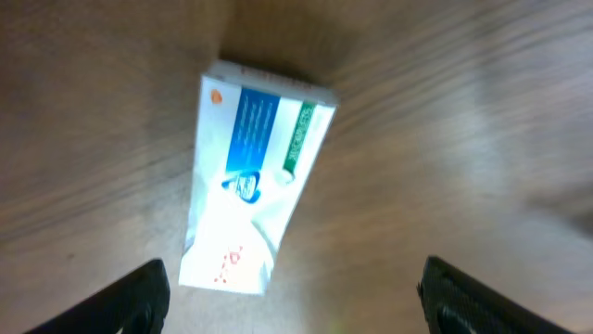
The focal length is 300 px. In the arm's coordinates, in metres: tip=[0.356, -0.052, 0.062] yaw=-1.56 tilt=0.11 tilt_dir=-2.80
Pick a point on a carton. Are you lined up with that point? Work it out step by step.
Carton: pixel (255, 176)
Spot straight below the gripper: (291, 187)
Error right in the image ≈ -0.016 m
Error up in the image ≈ 0.008 m
Image right, in the arm's axes = (cos(yaw), sin(yaw)) = (cos(-1.56), sin(-1.56)) = (0.011, -1.000)
Image up, in the arm's axes = (-sin(yaw), cos(yaw)) = (1.000, 0.011)
Move = error right · image right + error up · image up = -0.016 · (0.011, -1.000) + 0.008 · (1.000, 0.011) = (0.008, 0.016) m
New position = tip + move = (0.356, -0.052) + (0.008, 0.016) = (0.364, -0.036) m
Length of the move = √(0.008² + 0.016²) = 0.018 m
Lined up (within 0.02 m)? 0.018 < 0.02, so yes
